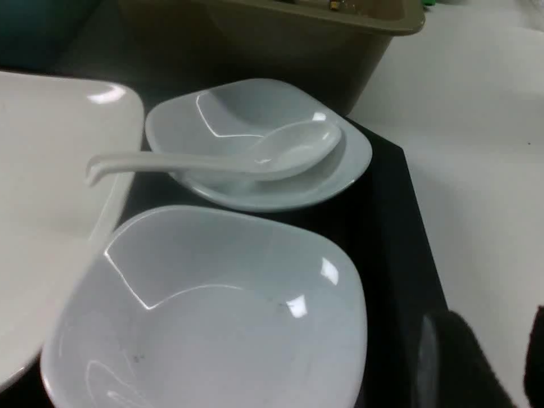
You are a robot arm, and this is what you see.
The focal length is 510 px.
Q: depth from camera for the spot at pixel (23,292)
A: 9.8 inches
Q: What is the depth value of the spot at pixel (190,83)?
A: 15.4 inches
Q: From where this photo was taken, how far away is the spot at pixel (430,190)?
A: 13.7 inches
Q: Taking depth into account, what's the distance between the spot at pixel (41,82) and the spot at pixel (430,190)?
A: 10.5 inches
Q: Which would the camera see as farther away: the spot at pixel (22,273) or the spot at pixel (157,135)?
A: The spot at pixel (157,135)
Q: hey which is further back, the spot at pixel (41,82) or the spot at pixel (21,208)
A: The spot at pixel (41,82)
